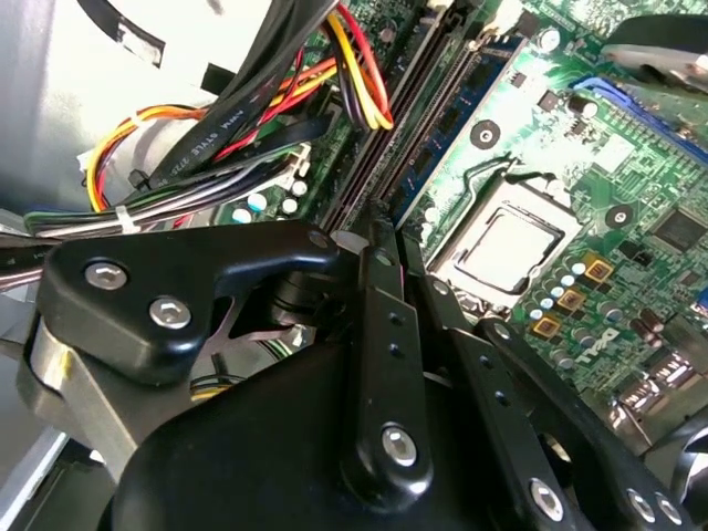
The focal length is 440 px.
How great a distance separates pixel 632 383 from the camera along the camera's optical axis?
24.2 cm

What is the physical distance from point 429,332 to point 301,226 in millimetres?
43

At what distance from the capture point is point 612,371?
0.241m

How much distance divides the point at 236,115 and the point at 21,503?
11.3 centimetres

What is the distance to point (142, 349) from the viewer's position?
6.4cm

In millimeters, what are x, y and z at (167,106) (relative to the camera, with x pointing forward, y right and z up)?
(155, -66, 56)

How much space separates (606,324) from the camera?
0.224 m

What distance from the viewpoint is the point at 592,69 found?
6.35 inches

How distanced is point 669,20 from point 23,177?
250 millimetres

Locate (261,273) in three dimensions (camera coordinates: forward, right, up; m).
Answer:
(0.096, -0.020, -0.002)

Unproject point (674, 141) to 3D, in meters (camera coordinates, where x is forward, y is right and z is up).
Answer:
(0.169, 0.126, 0.048)

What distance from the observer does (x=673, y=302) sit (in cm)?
21.7

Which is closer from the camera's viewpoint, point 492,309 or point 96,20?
point 96,20

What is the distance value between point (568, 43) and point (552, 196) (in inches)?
2.29

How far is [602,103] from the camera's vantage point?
0.550 feet

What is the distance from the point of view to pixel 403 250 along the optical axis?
14.3cm

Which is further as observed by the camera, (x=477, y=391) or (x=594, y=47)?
(x=594, y=47)

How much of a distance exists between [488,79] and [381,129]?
41 millimetres

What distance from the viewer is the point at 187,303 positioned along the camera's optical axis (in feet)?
0.242

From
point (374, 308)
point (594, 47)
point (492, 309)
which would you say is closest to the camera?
point (374, 308)

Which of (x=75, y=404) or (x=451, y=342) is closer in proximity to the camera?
(x=75, y=404)

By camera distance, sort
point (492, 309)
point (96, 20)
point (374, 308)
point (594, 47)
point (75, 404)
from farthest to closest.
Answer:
point (492, 309)
point (594, 47)
point (96, 20)
point (374, 308)
point (75, 404)

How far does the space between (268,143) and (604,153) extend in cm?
13.8
